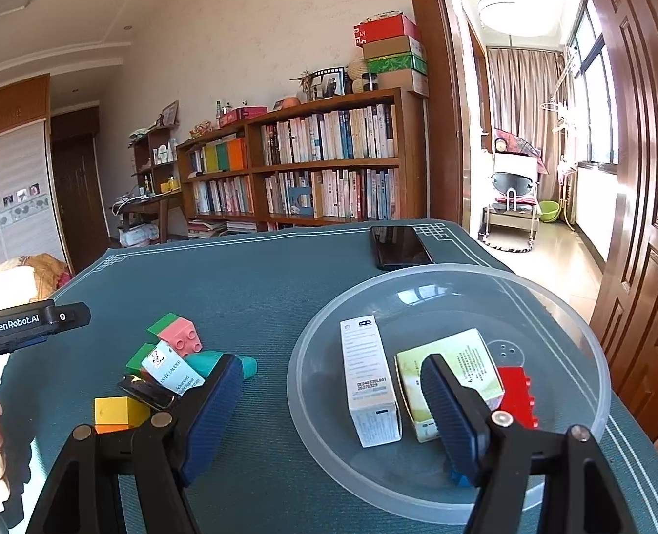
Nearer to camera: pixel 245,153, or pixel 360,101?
Pixel 360,101
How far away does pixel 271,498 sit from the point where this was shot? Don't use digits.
Thirteen centimetres
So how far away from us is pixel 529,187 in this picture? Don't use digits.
Two hundred thirty-one centimetres
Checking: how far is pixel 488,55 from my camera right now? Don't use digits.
Three hundred thirty-one centimetres
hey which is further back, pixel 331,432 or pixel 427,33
Pixel 427,33
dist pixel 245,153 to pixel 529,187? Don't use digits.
Two hundred forty-eight centimetres
